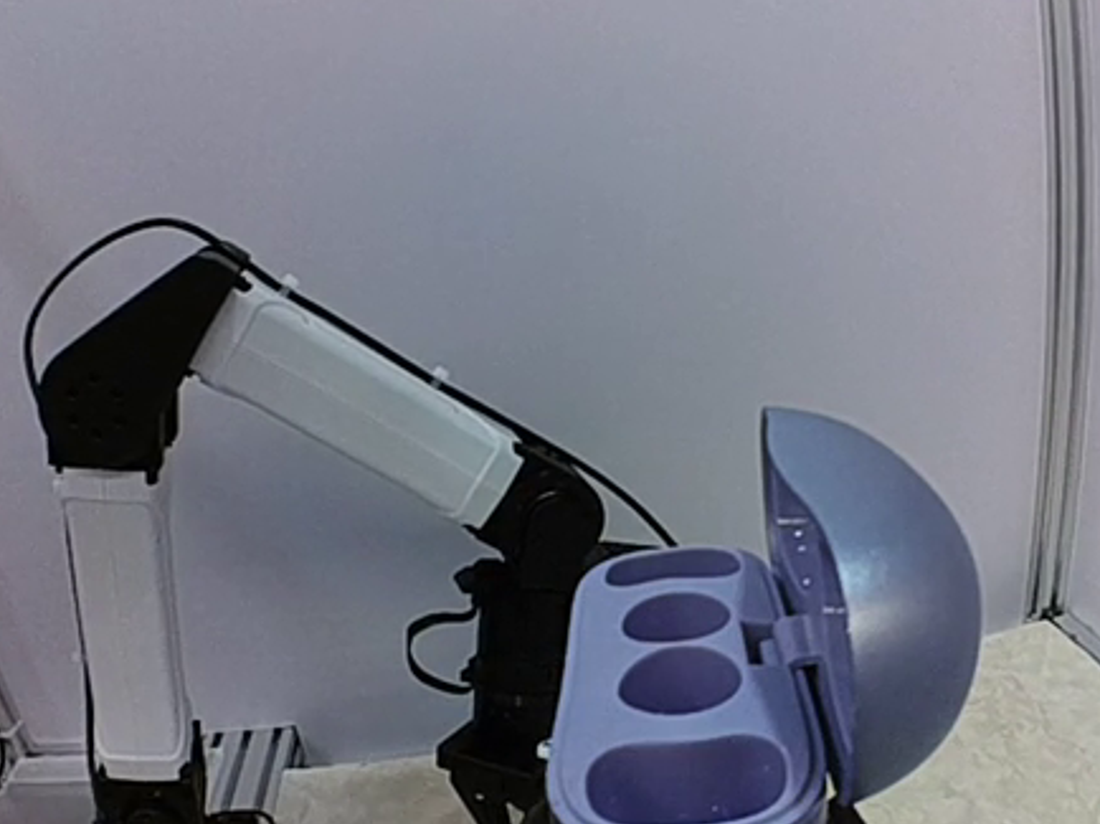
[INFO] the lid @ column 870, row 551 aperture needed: 2.1 centimetres
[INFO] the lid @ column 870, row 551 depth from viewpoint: 9.0 centimetres
